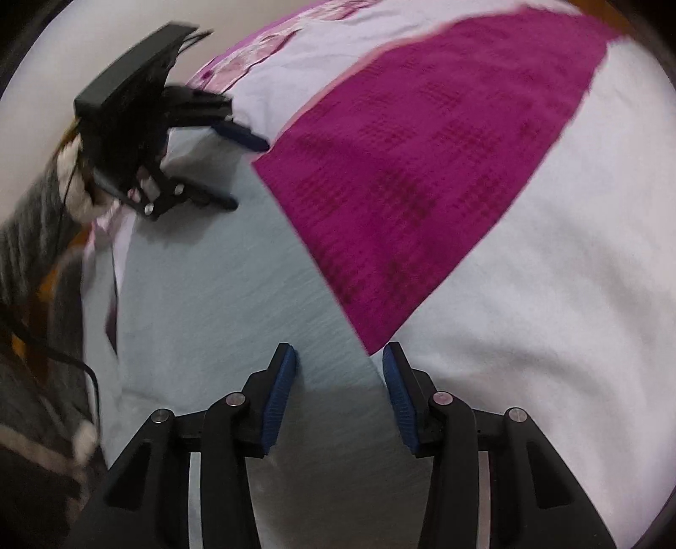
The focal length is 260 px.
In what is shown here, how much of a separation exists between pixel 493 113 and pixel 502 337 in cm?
13.1

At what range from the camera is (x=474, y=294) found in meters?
0.100

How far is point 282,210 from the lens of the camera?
0.493 feet

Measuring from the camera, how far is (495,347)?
90 millimetres

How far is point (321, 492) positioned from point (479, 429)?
8.7cm

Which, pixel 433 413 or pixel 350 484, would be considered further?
pixel 350 484

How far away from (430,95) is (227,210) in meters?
0.162

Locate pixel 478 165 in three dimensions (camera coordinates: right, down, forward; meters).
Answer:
(0.069, -0.059, 0.108)

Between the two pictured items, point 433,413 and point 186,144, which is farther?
point 186,144

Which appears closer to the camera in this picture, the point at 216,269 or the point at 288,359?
the point at 288,359

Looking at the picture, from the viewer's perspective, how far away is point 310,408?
112 mm

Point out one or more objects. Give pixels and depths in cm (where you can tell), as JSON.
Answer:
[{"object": "black cable", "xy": [88, 372]}, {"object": "pants", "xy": [211, 295], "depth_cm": 15.4}]

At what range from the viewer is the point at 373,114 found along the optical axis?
0.473 feet

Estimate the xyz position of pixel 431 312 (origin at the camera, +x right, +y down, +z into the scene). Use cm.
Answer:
(3.9, 1.2, 10.5)

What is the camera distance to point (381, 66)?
0.158 meters

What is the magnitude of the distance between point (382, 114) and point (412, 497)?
21.3 centimetres

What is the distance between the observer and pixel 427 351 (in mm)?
102

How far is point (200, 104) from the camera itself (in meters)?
0.144
